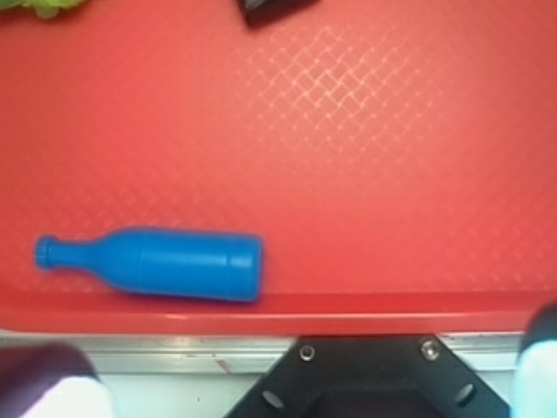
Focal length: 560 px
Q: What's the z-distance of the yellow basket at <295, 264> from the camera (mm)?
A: not in the image
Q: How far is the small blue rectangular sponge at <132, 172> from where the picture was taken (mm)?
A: small blue rectangular sponge not visible
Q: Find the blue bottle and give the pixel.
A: <154, 267>
